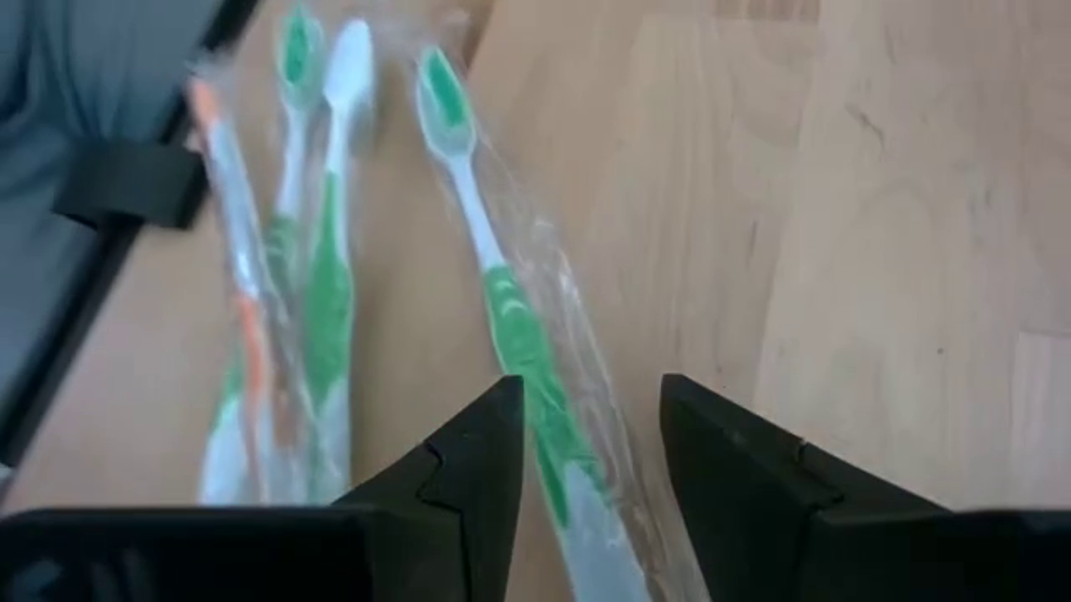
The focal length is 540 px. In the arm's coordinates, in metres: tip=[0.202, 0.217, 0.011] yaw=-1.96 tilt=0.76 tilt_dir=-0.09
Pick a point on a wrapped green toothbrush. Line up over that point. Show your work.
Wrapped green toothbrush: at (501, 301)
Where the gripper would land: (601, 405)
Offset right in the image: about -0.022 m
Offset up in the image: about 0.025 m
Image right, in the arm's axes = (cos(yaw), sin(yaw)) = (cos(-1.96), sin(-1.96)) = (-0.379, -0.925)
Image up, in the arm's axes = (-sin(yaw), cos(yaw)) = (0.925, -0.379)
Move = offset right * image right + offset up * image up = -0.022 * (-0.379, -0.925) + 0.025 * (0.925, -0.379) = (0.031, 0.011) m
Target = tip + move = (0.202, 0.217) + (0.031, 0.011) = (0.233, 0.228) m
Length of the move = sqrt(0.031^2 + 0.011^2) = 0.033 m
Lined up already (within 0.02 m)? 0.033 >= 0.02, so no
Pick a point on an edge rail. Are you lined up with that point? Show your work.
Edge rail: at (144, 184)
Where the gripper would land: (601, 405)
Offset right in the image: about -0.135 m
Offset up in the image: about 0.072 m
Image right, in the arm's axes = (cos(yaw), sin(yaw)) = (cos(-1.96), sin(-1.96)) = (-0.379, -0.925)
Image up, in the arm's axes = (-sin(yaw), cos(yaw)) = (0.925, -0.379)
Move = offset right * image right + offset up * image up = -0.135 * (-0.379, -0.925) + 0.072 * (0.925, -0.379) = (0.118, 0.098) m
Target = tip + move = (0.202, 0.217) + (0.118, 0.098) = (0.320, 0.315) m
Length of the move = sqrt(0.118^2 + 0.098^2) = 0.153 m
Lined up (within 0.02 m)? 0.153 >= 0.02, so no
